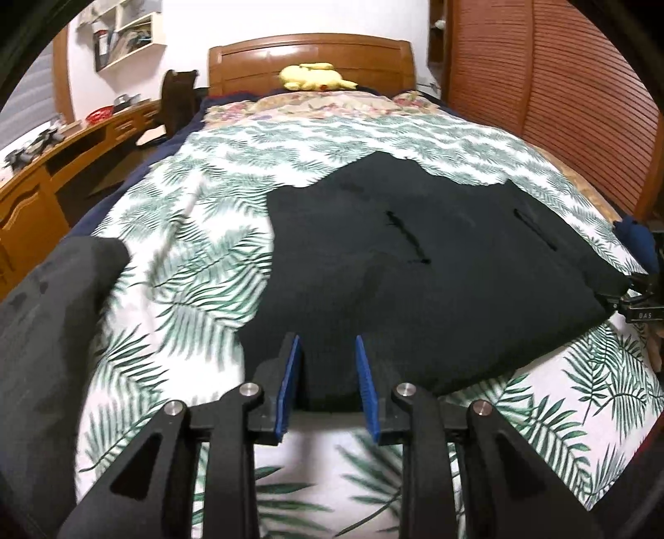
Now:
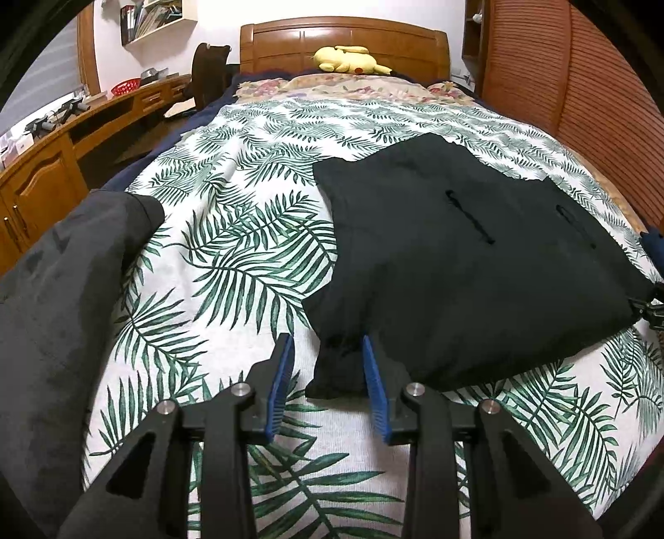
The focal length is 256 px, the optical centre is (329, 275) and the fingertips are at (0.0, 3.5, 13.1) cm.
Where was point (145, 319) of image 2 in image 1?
[117, 352]
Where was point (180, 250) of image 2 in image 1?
[144, 288]
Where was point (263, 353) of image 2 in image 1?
[212, 379]
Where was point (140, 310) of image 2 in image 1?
[113, 345]
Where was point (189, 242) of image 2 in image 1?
[152, 280]
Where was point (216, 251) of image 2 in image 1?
[176, 287]
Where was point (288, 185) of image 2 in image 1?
[239, 219]
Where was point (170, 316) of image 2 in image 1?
[138, 349]
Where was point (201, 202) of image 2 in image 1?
[161, 241]
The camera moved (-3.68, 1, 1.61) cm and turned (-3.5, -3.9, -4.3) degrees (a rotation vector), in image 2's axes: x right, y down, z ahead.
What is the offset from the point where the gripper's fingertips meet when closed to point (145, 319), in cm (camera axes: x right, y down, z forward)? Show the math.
Match in image 1: (117, 352)
Lens distortion: too large to triangulate
Depth ~ 16.8 cm
Right of the camera ~ -15.1 cm
Down from the camera ~ 3.6 cm
From the fingertips = (right, down, depth) - fingertips = (-15.1, 3.6, 16.8) - (0.0, 3.5, 13.1) = (-15.1, 0.1, 3.7) cm
Between the fingers? no
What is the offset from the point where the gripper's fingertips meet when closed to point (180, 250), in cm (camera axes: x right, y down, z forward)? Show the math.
Match in image 1: (144, 288)
Lens distortion: too large to triangulate
Depth ~ 21.3 cm
Right of the camera ~ -14.2 cm
Down from the camera ~ -2.5 cm
From the fingertips = (right, down, depth) - fingertips = (-14.2, -2.5, 21.3) - (0.0, 3.5, 13.1) = (-14.2, -6.0, 8.2) cm
Between the fingers? no
